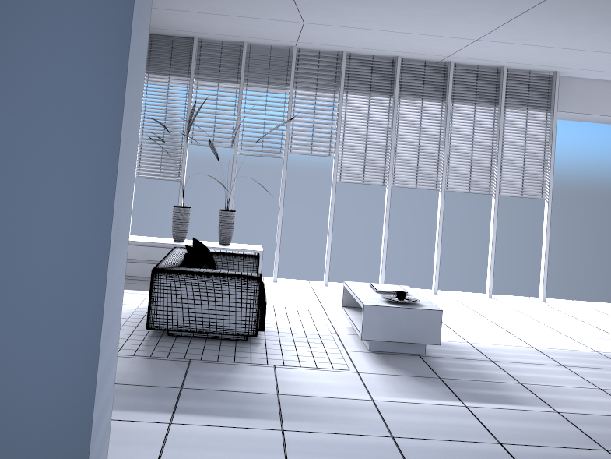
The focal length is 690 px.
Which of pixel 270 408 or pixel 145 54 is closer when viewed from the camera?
pixel 145 54

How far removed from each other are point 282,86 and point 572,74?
393cm

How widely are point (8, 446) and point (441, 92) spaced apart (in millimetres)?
7484

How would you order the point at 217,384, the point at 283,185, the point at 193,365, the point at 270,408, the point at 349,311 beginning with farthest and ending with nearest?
the point at 283,185 > the point at 349,311 > the point at 193,365 > the point at 217,384 > the point at 270,408

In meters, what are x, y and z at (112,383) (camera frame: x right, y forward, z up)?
(-0.71, 2.61, -0.56)

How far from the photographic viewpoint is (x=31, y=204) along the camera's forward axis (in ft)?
8.47

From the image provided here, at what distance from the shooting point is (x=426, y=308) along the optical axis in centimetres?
572

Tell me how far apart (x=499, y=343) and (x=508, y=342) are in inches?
5.0

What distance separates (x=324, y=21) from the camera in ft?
23.5

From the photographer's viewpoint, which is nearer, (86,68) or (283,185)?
(86,68)

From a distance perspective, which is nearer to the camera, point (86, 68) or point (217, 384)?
point (86, 68)

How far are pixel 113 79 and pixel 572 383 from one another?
4.27 m

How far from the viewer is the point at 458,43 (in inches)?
305

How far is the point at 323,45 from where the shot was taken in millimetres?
8528

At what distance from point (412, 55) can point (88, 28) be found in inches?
266

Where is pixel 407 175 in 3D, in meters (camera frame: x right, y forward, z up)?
(1.35, 9.10, 0.71)

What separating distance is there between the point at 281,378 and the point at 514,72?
6047 millimetres

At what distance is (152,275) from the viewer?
217 inches

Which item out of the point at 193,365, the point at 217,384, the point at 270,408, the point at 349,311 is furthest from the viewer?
the point at 349,311

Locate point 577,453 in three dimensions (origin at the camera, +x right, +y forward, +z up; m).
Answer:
(1.48, 3.96, -1.20)

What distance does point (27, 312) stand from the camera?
8.59 ft

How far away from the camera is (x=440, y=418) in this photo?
433 cm

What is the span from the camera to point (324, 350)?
5.69 meters
